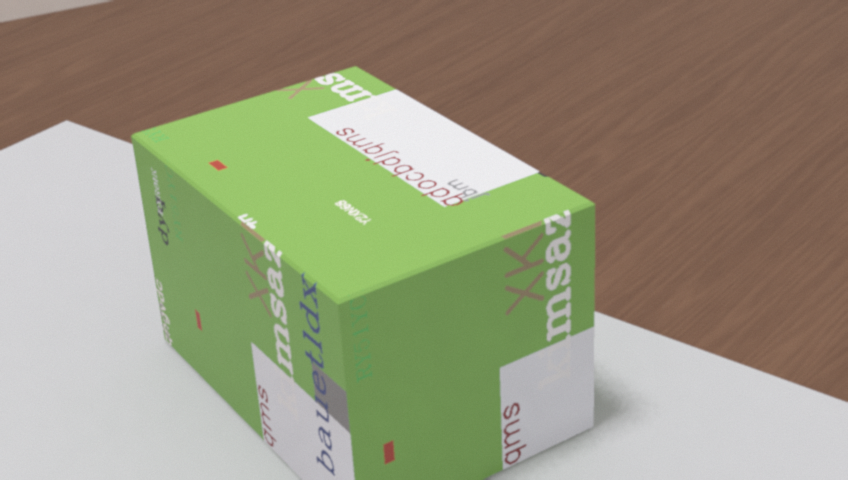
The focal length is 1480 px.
Of point <529, 150> and the box located at <372, 281>, the one with the larger depth is point <529, 150>.
Of point <777, 201> and point <352, 257>, the one nearer the lens is point <352, 257>.
Of point <795, 112> and point <570, 208>, the one with the larger depth is point <795, 112>.
From the viewpoint of this photo, point <352, 154> is 39.8 centimetres away.
Relative to the camera, point <548, 373> sits at a depth of 38.4 centimetres.
A straight line from the box located at <372, 281> to point <777, 201> would be 221.3 centimetres long.
